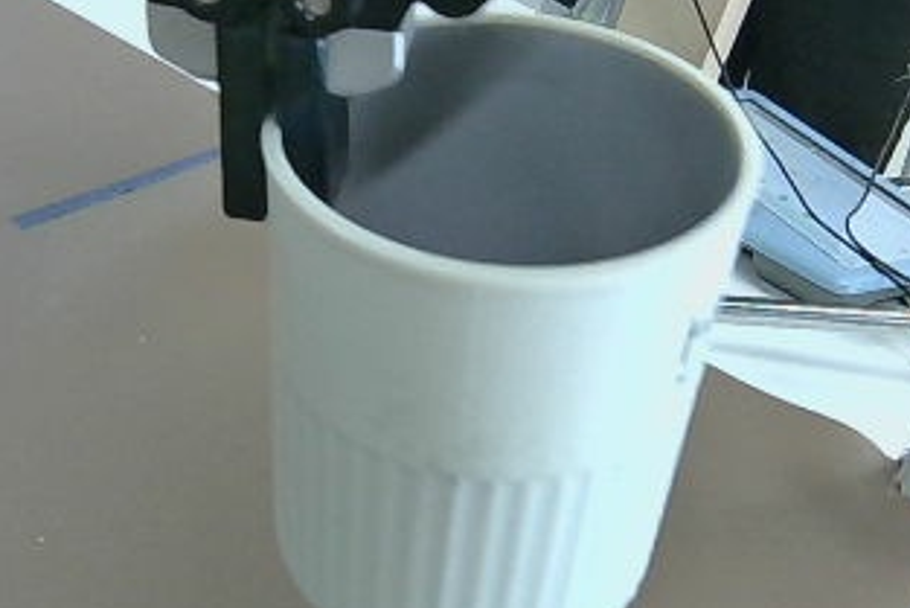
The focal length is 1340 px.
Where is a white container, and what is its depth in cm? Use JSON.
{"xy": [492, 312], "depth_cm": 13.7}
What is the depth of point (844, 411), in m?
0.87
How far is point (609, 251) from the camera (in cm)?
19.2
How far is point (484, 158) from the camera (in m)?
0.19
